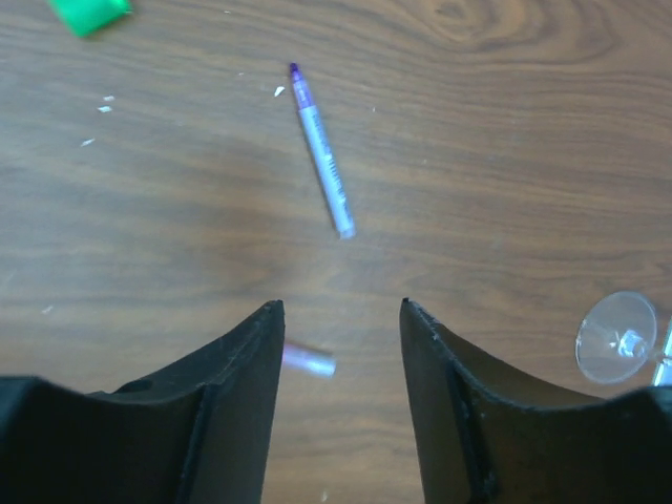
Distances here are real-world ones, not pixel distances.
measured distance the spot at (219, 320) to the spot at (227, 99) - 13 cm
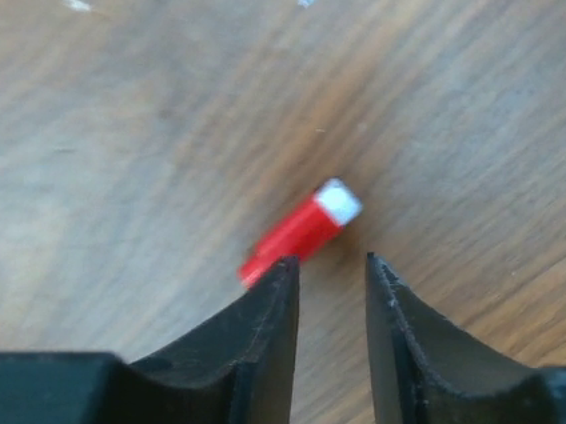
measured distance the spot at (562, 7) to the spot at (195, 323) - 15 cm
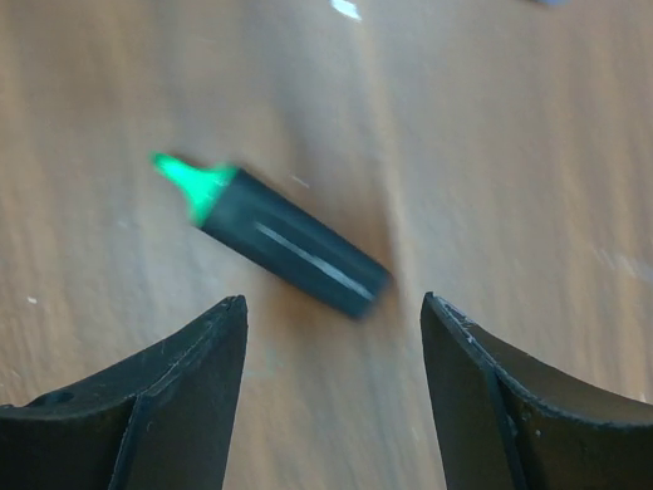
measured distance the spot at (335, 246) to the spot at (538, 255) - 8 cm
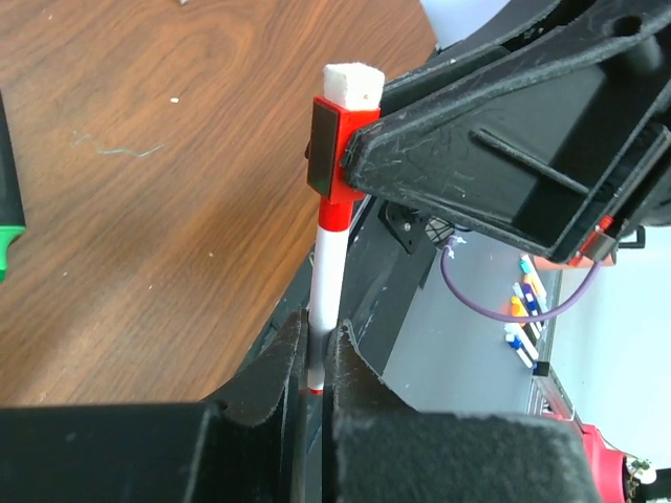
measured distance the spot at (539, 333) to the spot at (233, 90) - 69 cm
